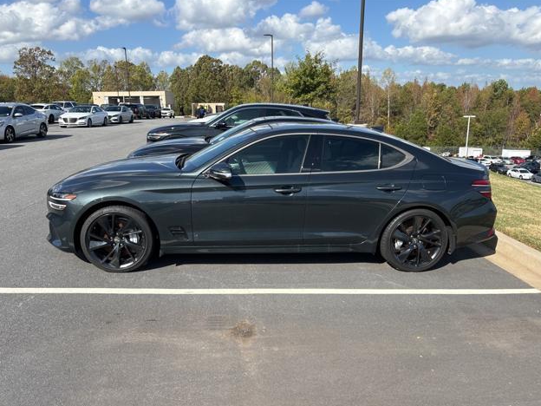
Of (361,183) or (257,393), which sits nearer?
(257,393)

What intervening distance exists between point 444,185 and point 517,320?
5.15 ft

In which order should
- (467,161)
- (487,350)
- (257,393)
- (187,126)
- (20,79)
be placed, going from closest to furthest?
1. (257,393)
2. (487,350)
3. (467,161)
4. (187,126)
5. (20,79)

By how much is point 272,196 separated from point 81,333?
2.15m

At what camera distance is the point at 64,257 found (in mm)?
5120

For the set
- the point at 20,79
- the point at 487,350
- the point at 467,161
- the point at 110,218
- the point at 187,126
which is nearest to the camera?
the point at 487,350

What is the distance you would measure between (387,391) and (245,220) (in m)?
2.24

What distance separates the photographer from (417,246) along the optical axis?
4.86 m

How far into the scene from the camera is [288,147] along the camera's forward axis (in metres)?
4.72

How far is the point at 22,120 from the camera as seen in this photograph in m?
19.7

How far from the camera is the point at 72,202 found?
457cm

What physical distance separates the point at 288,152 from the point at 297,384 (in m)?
2.49

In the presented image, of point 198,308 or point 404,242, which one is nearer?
point 198,308

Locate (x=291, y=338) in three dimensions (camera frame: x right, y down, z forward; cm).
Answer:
(17, 107, 349)

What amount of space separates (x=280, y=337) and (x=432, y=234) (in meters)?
2.29

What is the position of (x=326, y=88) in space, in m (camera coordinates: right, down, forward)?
(3.47, -7.14, 27.64)

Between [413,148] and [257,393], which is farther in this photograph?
[413,148]

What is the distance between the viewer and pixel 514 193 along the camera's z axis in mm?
9555

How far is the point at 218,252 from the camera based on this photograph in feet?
15.5

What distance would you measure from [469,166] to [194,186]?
3.18 meters

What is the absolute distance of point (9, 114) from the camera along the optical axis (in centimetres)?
1902

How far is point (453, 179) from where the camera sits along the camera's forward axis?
4880 mm

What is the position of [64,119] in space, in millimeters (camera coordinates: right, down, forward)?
(-13716, -5574, 29619)
